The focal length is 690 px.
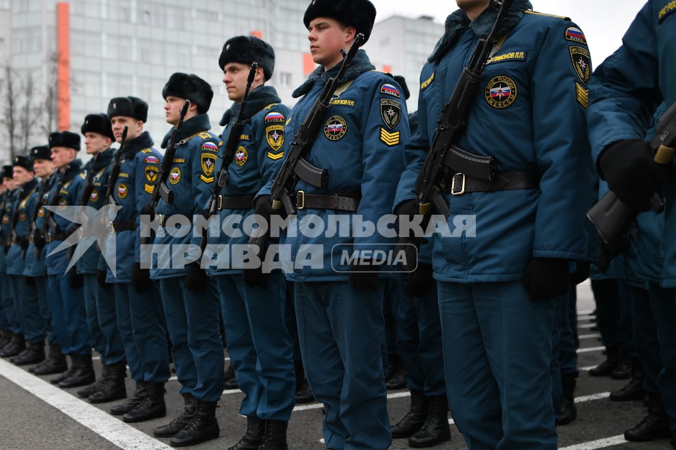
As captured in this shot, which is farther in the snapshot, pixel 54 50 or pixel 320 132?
pixel 54 50

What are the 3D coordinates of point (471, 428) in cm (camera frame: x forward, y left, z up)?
(261, -48, -75)

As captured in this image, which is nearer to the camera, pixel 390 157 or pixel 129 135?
pixel 390 157

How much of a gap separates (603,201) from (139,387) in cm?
384

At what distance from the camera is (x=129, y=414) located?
466cm

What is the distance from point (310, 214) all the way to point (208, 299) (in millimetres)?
1482

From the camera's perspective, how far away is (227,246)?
4.07 metres

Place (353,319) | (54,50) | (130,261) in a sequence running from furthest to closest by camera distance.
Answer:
1. (54,50)
2. (130,261)
3. (353,319)

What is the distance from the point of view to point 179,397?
5626 mm

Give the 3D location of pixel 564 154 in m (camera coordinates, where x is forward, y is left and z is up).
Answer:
(2.44, -0.75, 0.24)

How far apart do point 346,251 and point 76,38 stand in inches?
1917

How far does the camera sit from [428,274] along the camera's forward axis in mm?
3016

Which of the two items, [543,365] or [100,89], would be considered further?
[100,89]

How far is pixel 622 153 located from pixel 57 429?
3.81 metres

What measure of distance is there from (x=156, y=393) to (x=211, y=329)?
81cm

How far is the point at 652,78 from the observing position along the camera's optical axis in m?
2.25

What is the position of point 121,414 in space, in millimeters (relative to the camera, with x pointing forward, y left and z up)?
(4772, 1545, -1358)

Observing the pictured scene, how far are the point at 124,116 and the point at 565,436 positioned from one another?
413cm

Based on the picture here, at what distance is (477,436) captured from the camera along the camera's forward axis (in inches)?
102

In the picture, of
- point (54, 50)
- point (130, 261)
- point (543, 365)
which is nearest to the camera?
point (543, 365)

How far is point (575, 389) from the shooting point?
5886 millimetres

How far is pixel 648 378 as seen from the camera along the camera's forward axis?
4.36m

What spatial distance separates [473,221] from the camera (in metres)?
2.58
